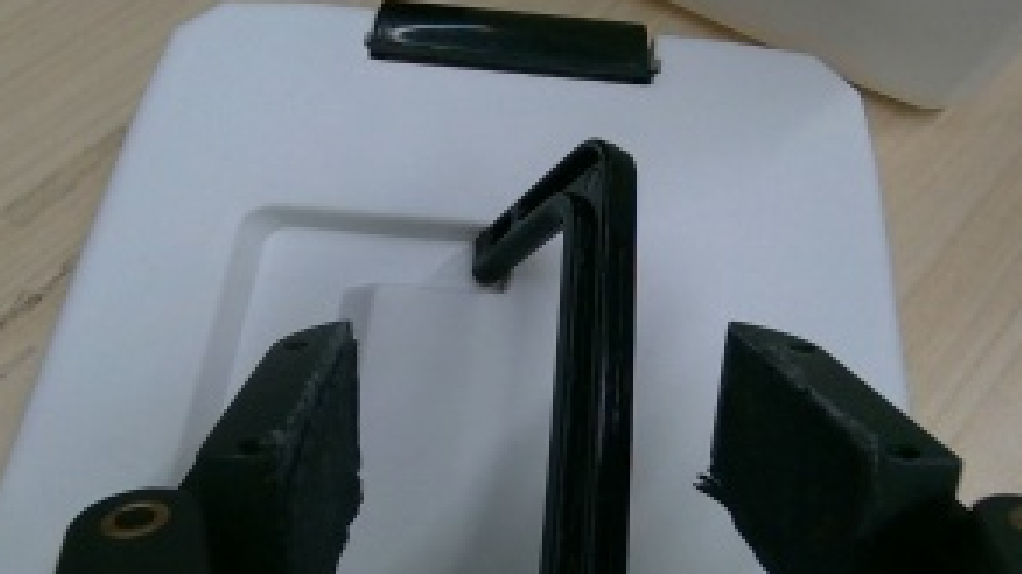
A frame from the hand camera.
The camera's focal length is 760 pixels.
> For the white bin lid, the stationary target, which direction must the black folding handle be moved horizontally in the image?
left
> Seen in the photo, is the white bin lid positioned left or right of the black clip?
left
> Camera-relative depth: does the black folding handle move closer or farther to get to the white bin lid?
farther
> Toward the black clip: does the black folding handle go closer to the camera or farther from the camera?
farther
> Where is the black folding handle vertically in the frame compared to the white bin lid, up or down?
down
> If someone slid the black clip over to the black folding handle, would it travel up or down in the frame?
down
